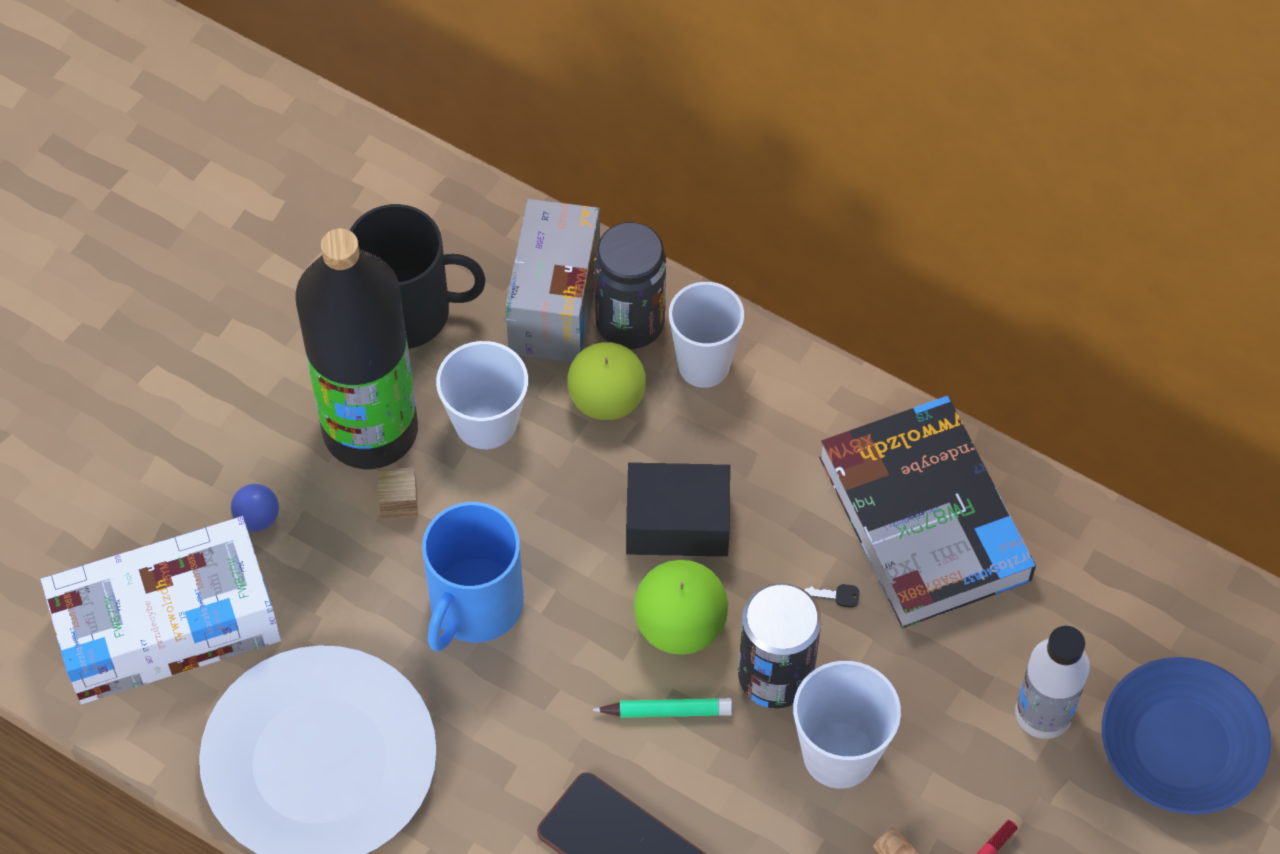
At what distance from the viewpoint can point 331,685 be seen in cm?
244.6

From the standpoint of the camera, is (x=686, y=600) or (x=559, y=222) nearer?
(x=686, y=600)

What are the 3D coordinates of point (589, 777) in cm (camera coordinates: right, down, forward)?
(-4.3, 29.9, 240.6)

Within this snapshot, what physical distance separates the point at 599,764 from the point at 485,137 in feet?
2.815

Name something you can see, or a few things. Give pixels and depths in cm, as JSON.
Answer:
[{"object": "mug", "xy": [472, 574], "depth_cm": 250.2}]

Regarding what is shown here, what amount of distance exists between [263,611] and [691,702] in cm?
37.5

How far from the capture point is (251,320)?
8.633 feet

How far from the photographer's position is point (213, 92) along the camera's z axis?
275.5 cm

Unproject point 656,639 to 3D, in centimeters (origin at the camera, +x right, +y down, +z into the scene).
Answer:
(1.4, 18.3, 242.7)

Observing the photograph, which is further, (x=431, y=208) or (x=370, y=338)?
(x=431, y=208)

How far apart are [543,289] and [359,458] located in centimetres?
22.5

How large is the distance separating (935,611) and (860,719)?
0.424 ft

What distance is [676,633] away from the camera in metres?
2.415

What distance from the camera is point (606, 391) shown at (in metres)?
2.530

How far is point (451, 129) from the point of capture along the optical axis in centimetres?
304.9

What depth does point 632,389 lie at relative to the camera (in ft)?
8.327

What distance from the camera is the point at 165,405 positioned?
258.8 cm

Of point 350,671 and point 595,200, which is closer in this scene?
point 350,671
